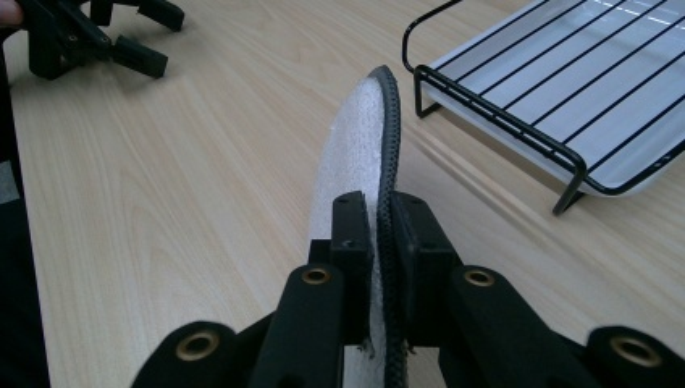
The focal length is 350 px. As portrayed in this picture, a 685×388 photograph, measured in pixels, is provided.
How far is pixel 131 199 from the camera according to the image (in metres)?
0.246

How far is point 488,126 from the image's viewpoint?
196 mm

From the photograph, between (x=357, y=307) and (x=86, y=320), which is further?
(x=86, y=320)

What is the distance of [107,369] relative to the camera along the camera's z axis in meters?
0.179

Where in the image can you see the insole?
(356, 146)

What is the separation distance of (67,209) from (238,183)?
0.427 ft

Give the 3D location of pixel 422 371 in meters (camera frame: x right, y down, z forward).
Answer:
(0.035, 0.078, 0.153)

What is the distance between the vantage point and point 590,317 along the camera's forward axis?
156 mm

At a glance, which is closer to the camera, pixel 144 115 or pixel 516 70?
pixel 516 70

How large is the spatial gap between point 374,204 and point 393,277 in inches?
1.08

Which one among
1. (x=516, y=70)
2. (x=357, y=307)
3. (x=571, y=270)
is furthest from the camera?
(x=516, y=70)

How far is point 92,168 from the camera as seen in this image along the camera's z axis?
10.71 inches

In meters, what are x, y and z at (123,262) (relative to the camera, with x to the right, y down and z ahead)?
(-0.135, 0.043, 0.216)

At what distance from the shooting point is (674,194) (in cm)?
18.2

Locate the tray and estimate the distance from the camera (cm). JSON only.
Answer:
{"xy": [566, 89], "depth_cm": 23.0}

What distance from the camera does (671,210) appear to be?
17.7 cm

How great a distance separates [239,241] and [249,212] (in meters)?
0.021

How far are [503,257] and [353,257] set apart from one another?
132 mm

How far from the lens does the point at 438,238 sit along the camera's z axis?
0.076m
